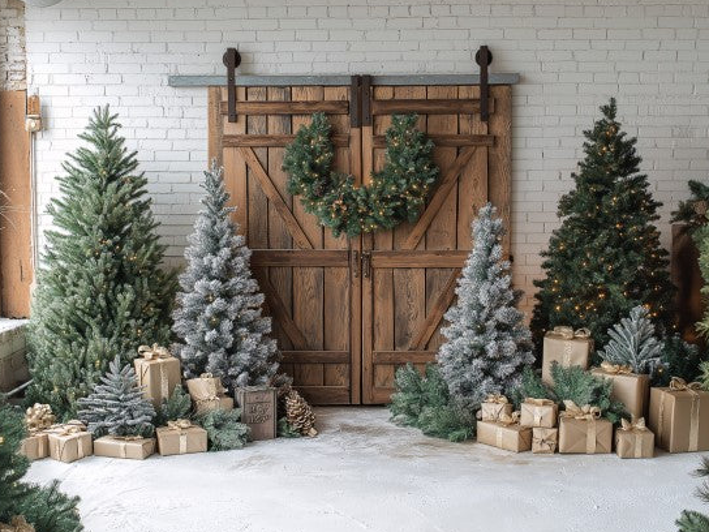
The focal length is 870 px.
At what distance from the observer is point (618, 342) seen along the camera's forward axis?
19.4 feet

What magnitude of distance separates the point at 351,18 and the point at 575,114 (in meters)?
1.87

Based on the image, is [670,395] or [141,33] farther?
[141,33]

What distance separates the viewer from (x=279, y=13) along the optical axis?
21.8 ft

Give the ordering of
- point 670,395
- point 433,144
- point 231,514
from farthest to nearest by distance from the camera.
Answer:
1. point 433,144
2. point 670,395
3. point 231,514

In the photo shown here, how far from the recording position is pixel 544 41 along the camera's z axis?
21.8 feet

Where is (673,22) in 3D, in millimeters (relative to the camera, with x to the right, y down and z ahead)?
(2444, -1864, 6655)

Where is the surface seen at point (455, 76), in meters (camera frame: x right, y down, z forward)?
(0.77, -1.44, 6.60)

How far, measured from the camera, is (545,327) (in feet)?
20.8

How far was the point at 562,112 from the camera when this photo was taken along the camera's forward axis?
671cm

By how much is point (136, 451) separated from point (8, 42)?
336cm

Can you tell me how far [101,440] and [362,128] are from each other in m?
2.95

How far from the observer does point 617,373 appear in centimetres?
573

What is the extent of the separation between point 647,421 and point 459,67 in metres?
2.93

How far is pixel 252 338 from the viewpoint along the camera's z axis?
6.07 meters

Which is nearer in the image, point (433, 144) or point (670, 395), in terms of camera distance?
point (670, 395)

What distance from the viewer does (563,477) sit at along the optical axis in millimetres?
5063

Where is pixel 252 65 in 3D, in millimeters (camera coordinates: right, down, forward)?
(-788, -1542, 6702)

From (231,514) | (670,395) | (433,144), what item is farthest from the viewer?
(433,144)

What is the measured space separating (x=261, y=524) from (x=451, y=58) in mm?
3898

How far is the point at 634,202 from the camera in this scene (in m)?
6.09

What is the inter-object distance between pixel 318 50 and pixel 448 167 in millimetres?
1347
